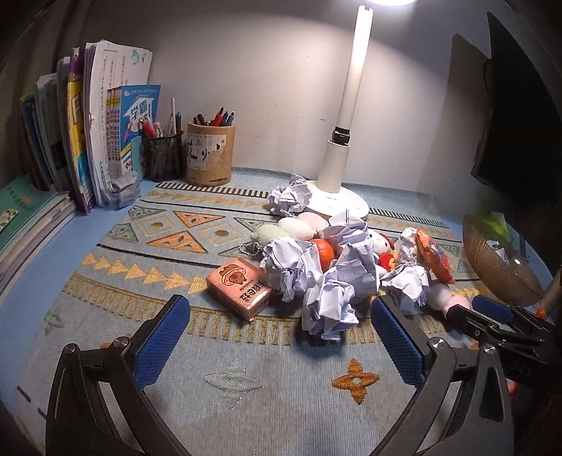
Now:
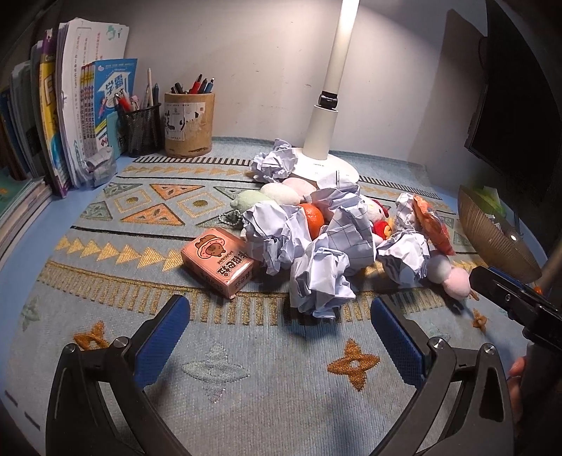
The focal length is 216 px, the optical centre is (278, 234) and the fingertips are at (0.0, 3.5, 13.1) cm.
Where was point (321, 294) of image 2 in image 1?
[329, 319]
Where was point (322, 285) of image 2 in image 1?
[330, 312]
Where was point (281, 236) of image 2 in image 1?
[296, 269]
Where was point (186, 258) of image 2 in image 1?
[211, 284]
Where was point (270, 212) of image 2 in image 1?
[288, 247]
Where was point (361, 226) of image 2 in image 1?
[366, 261]
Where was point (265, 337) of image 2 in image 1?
[278, 355]
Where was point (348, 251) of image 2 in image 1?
[354, 282]
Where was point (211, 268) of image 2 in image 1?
[234, 294]
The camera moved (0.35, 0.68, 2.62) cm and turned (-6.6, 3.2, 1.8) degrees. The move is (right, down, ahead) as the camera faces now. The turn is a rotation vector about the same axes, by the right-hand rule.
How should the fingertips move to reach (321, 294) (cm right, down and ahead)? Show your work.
Same point in image 1: (329, 319)
Lens distortion: small
Without the rotation = (329, 319) rotated by (6.6, -3.2, -1.8) degrees = (317, 289)
Disparity in y = 289 - 294 = -5 px, too small to triangulate
Estimated depth ≈ 13.6 cm
Right of the camera ≈ 2.8 cm
Down from the camera ≈ 3.9 cm
Offset = (right, down, depth) - fingertips = (2.8, 3.9, 13.6) - (0.0, 3.5, 13.1) = (2.8, 0.4, 0.5) cm
Between the fingers? maybe
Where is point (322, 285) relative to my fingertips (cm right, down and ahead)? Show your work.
Same point in image 1: (330, 312)
Lens distortion: small
Without the rotation = (330, 312) rotated by (6.6, -3.2, -1.8) degrees = (318, 283)
Disparity in x = 318 - 322 = -4 px, too small to triangulate
Estimated depth ≈ 13.6 cm
Right of the camera ≈ 2.9 cm
Down from the camera ≈ 3.3 cm
Offset = (right, down, depth) - fingertips = (2.9, 3.3, 13.6) - (0.0, 3.5, 13.1) = (2.9, -0.2, 0.5) cm
Between the fingers? maybe
